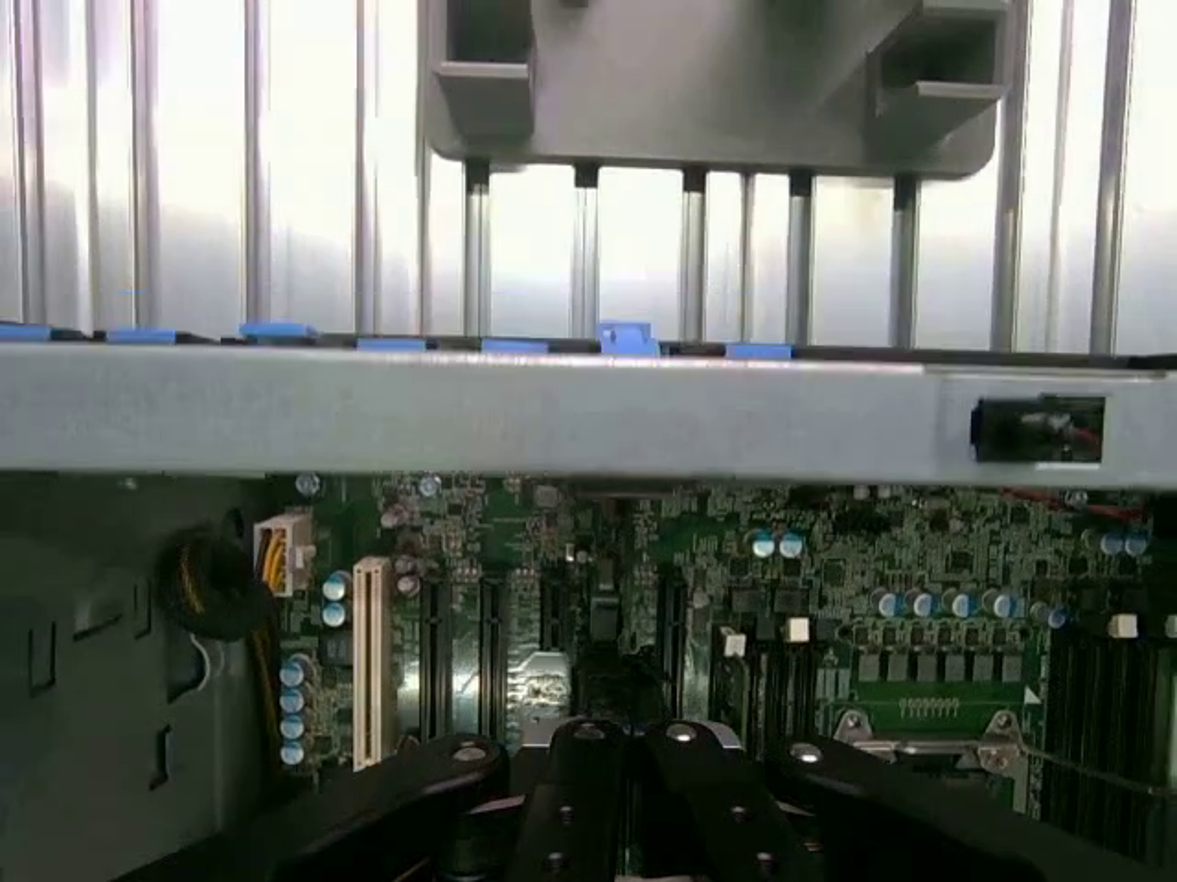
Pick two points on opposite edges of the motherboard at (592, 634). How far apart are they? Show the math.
True size ~ 27.6 cm
Edges: (280, 621), (1048, 653)
Size in pixels = sqrt((1048 - 280)**2 + (653 - 621)**2) = 769 px
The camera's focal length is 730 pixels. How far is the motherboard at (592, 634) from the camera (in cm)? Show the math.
Distance = focal length * true size / size in pixels = 730 * 27.6 / 769 = 26.2 cm
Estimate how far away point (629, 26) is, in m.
0.259
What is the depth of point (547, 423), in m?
0.099
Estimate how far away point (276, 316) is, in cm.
26.4
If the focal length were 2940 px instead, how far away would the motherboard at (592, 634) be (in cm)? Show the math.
Distance = focal length * true size / size in pixels = 2940 * 27.6 / 769 = 105.5 cm
